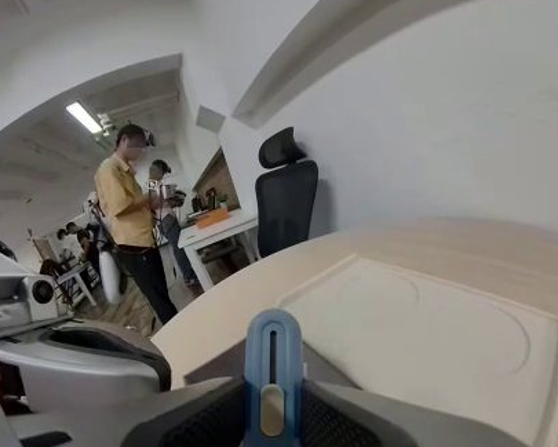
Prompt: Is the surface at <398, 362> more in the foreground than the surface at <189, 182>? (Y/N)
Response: Y

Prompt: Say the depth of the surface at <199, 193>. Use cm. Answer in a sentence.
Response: The surface at <199, 193> sits about 499.4 cm away.

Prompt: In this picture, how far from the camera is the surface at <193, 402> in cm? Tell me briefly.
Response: About 5.9 cm.

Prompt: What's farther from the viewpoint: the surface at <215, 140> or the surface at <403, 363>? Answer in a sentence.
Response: The surface at <215, 140> lies farther out.

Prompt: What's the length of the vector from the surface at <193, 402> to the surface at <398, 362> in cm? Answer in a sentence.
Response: The distance is about 13.7 cm.

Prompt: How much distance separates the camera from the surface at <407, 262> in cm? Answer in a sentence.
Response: It's 38.8 cm away.

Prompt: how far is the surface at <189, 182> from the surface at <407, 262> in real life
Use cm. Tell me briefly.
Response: roughly 559.8 cm

